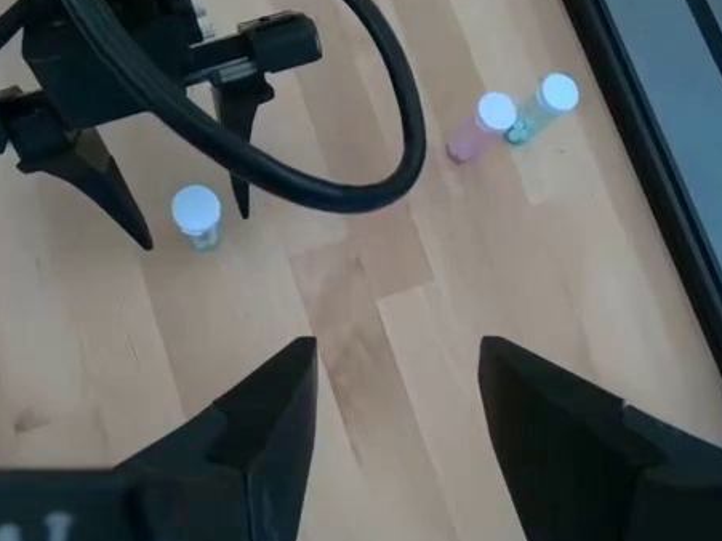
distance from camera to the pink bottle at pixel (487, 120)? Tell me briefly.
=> Depth: 33.3 centimetres.
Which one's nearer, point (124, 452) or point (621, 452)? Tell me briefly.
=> Should be point (621, 452).
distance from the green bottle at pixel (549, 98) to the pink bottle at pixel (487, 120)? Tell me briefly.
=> roughly 5.1 centimetres
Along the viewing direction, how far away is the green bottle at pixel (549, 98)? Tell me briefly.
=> 34.8 centimetres, roughly.
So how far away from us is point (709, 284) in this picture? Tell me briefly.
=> Somewhere near 40.6 centimetres.
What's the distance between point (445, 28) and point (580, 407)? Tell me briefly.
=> Estimated: 40.4 centimetres.
